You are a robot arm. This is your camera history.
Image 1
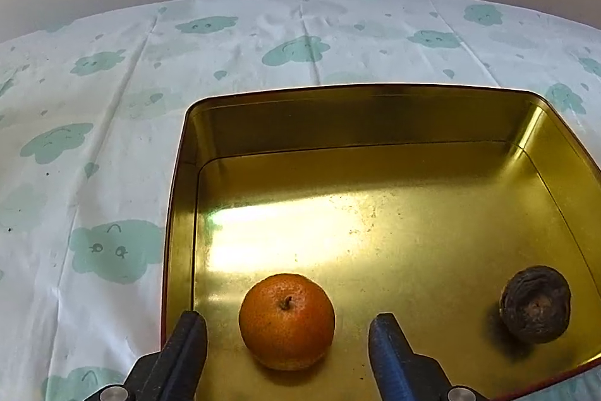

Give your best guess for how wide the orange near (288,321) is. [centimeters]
4.1
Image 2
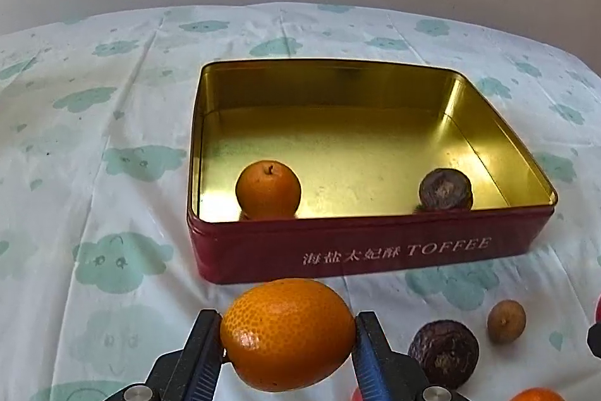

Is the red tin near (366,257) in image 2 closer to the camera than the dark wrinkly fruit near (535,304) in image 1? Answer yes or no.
no
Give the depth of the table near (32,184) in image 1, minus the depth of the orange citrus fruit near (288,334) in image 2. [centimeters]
14.3
